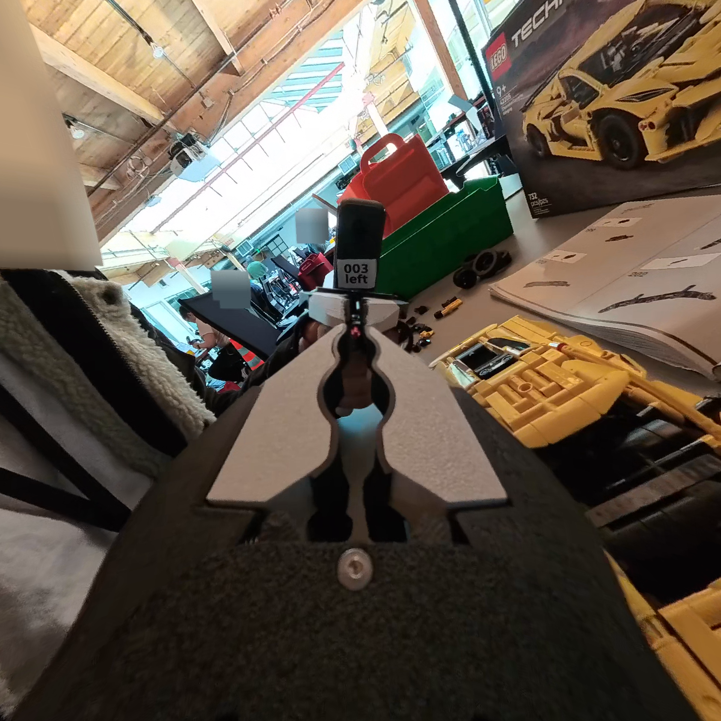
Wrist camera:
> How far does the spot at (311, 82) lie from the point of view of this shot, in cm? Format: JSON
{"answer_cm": 484}
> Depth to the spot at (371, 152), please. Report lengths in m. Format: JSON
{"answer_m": 0.98}
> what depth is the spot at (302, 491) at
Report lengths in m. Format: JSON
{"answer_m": 0.07}
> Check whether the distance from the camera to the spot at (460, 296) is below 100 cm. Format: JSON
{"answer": true}
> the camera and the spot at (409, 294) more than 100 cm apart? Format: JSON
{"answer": false}
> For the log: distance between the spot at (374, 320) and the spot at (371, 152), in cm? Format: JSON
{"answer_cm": 104}
